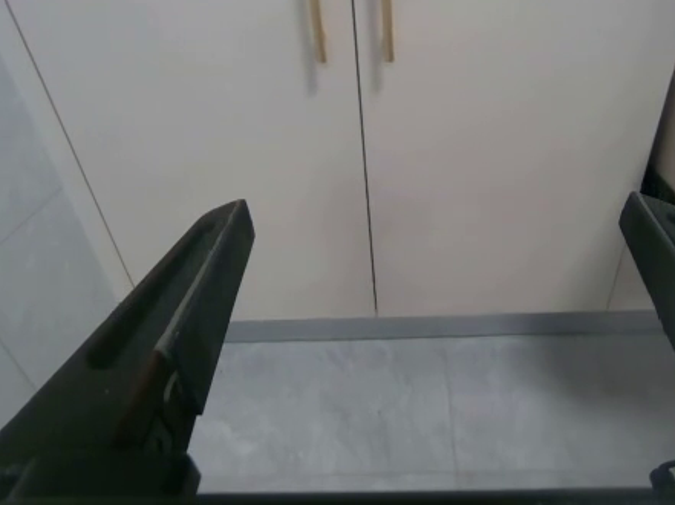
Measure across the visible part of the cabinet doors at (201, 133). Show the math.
True span ≈ 40.1 cm
Endpoints: (71, 143), (358, 121)
Span in the image = √((358 − 71)² + (143 − 121)²) = 288 px
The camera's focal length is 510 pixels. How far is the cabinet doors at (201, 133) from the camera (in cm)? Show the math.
Depth = focal length × true span / span in the image = 510 × 40.1 / 288 = 71.0 cm
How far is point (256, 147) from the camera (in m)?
0.70
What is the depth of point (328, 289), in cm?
86.9
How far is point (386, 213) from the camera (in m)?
0.77
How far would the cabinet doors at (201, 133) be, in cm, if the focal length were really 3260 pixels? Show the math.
Depth = focal length × true span / span in the image = 3260 × 40.1 / 288 = 453.9 cm
